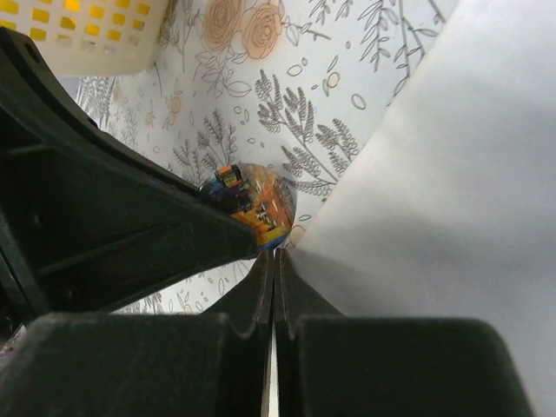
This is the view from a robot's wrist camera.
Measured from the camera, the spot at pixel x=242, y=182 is 141 millimetres away.
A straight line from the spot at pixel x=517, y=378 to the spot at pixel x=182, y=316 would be 32 millimetres long.
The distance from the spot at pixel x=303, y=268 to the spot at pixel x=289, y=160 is 49 millimetres.
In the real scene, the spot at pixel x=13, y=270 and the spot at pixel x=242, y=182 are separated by 83 millimetres, point to point.
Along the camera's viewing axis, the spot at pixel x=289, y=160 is 155 millimetres out.
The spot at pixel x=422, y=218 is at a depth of 112 millimetres.
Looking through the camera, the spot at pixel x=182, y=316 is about 34 millimetres away.
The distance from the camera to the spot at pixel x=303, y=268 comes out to 149 millimetres.
